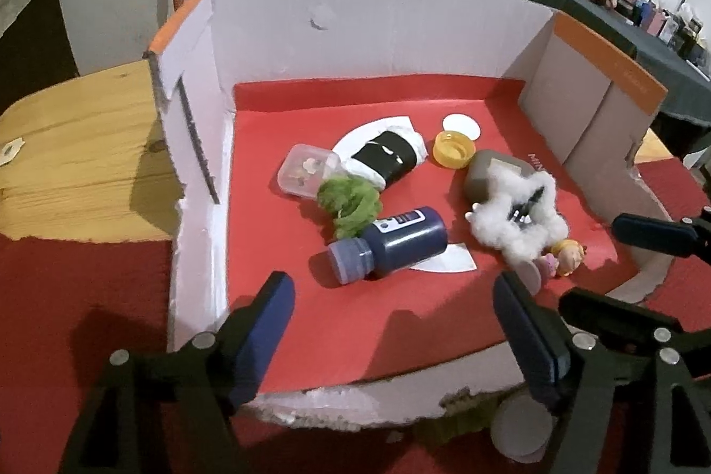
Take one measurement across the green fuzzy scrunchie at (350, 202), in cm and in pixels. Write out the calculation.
Actual size: about 3.0 cm
Edge pixels: (329, 214), (378, 189)
Size in pixels = sqrt((378 - 329)^2 + (214 - 189)^2) = 55 px
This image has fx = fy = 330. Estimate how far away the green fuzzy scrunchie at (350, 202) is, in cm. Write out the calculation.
Distance from the camera = focal length * actual size / size in pixels = 330 * 3.0 / 55 = 18.0 cm
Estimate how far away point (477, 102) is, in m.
0.29
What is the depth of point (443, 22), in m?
0.23
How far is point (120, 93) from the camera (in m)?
0.25
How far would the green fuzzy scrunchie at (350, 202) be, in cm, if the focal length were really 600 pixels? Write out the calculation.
Distance from the camera = focal length * actual size / size in pixels = 600 * 3.0 / 55 = 32.7 cm
